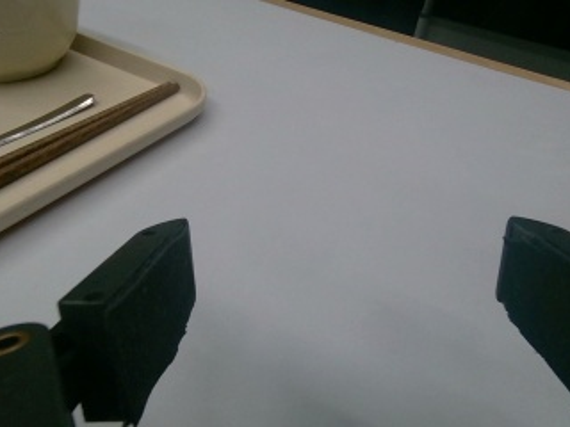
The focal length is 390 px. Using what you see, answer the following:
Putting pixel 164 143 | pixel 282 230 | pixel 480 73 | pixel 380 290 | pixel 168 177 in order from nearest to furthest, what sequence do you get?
pixel 380 290 < pixel 282 230 < pixel 168 177 < pixel 164 143 < pixel 480 73

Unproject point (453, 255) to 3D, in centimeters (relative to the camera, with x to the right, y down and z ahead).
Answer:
(8.1, 2.0, 18.0)

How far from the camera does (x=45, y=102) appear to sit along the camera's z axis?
0.242m

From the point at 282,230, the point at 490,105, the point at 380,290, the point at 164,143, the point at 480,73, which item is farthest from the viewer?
the point at 480,73

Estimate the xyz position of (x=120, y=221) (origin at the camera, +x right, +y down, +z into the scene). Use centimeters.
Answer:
(-7.4, 0.4, 17.9)

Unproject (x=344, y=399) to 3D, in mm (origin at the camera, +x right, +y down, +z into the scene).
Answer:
(20, 62, 127)

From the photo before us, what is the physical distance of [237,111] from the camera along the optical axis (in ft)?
0.854

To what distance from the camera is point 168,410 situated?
0.122 meters

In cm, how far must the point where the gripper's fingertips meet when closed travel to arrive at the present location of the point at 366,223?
8.3

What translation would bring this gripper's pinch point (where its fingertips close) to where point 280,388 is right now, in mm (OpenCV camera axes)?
(-18, 50, 17)

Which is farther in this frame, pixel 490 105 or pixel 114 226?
pixel 490 105

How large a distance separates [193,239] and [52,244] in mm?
56

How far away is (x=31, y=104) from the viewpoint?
0.239 m

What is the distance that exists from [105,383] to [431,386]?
110 millimetres

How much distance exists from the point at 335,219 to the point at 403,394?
0.086 meters

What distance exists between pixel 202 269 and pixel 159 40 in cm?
25.6

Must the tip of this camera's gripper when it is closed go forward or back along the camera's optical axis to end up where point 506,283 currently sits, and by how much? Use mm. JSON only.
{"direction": "back", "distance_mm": 23}

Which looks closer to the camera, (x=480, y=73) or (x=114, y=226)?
(x=114, y=226)

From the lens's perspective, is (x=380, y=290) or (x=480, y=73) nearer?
(x=380, y=290)

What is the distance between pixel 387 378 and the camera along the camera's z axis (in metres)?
0.134

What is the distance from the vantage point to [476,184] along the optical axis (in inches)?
8.80

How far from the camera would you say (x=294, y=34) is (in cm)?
38.2

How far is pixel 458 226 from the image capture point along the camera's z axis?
195mm

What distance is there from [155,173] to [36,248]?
6.4cm

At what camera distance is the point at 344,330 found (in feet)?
0.481

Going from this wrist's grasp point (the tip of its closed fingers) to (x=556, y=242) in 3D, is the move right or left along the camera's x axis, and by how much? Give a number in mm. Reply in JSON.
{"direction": "right", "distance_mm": 39}

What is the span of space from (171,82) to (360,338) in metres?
0.209
